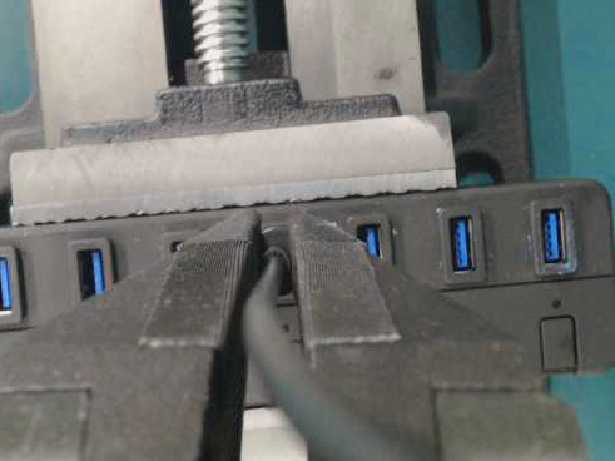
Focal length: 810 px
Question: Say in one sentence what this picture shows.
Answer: A robot gripper's dark ridged fingers are around a dark cable at a black USB hub, which sits against the metal jaw of a vise.

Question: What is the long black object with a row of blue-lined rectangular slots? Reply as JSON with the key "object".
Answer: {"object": "USB hub"}

Question: Now find how far point column 593, row 62 is from the fixed hub seen at column 575, row 284. Report lengths in centimeters.
Answer: 8.4 centimeters

Question: How far off is the fixed hub seen at column 575, row 284 from whoever took this picture in centimeters?
Answer: 19.0 centimeters

Question: Estimate depth: point column 33, row 302. Report lengths in centimeters.
Answer: 18.5 centimeters

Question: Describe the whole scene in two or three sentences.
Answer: A black hub with a row of blue USB ports lies across the view, against the silver jaw of a vise with a threaded screw behind it. Two dark gripper fingers reach in from the bottom, with a blurry dark cable running between them. The surface around the vise is teal.

Question: What's the z-distance of point column 554, row 263 from the camera in centimeters?
Answer: 18.9 centimeters

